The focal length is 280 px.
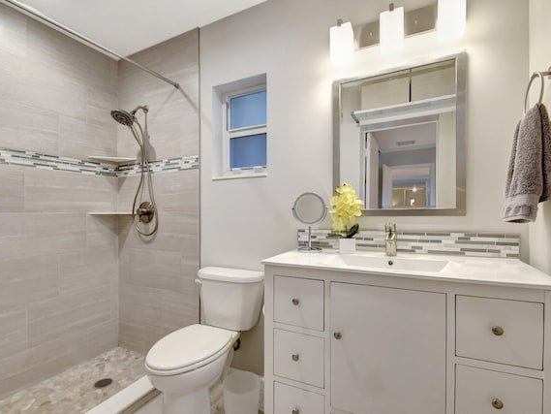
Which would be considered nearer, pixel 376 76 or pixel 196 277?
pixel 376 76

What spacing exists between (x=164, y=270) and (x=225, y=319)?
76 cm

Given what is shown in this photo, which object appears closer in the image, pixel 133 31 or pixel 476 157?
pixel 476 157

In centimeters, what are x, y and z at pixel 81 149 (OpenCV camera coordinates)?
(-153, -45, 221)

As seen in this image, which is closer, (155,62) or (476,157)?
(476,157)

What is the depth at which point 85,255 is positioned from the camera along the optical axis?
86.7 inches

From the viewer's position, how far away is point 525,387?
873mm

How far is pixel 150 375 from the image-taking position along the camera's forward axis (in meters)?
1.28

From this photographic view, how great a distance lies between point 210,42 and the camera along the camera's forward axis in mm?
2035

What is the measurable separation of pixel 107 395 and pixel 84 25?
2547 millimetres

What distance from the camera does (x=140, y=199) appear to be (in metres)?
2.32

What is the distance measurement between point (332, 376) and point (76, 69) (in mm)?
2713

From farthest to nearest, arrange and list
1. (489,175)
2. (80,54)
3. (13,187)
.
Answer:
1. (80,54)
2. (13,187)
3. (489,175)

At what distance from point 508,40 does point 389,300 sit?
1275mm

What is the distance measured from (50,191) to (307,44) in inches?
79.8

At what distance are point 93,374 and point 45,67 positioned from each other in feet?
7.32

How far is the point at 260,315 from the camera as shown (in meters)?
1.80

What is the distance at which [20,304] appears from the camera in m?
1.83

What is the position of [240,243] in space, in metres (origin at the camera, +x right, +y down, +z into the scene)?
(-0.24, 0.25, 1.90)

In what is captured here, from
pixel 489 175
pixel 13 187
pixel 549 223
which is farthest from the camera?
pixel 13 187

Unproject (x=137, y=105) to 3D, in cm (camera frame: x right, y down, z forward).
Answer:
(-116, -86, 236)

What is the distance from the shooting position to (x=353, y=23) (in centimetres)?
158

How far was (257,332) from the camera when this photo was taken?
6.02 ft
